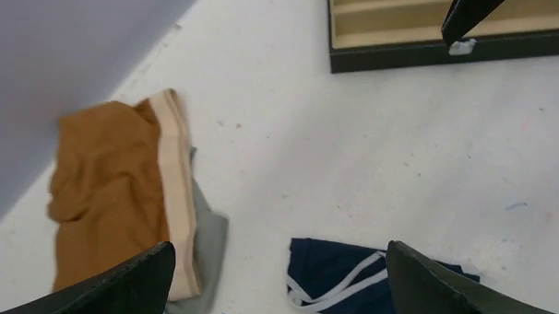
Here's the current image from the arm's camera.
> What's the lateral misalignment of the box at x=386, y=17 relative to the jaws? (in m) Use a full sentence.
The sideways correction needed to align the end effector with the box at x=386, y=17 is 0.13 m to the right.
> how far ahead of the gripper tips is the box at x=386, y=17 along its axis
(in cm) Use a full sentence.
Along where the gripper points, the separation between its tips and the box at x=386, y=17 is 42 cm.
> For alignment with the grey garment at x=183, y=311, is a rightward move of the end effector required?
No
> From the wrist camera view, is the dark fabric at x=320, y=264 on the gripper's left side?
No
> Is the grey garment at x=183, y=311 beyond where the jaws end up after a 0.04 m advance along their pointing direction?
Yes
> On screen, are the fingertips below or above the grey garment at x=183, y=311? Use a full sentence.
In the photo, the fingertips are above the grey garment at x=183, y=311.
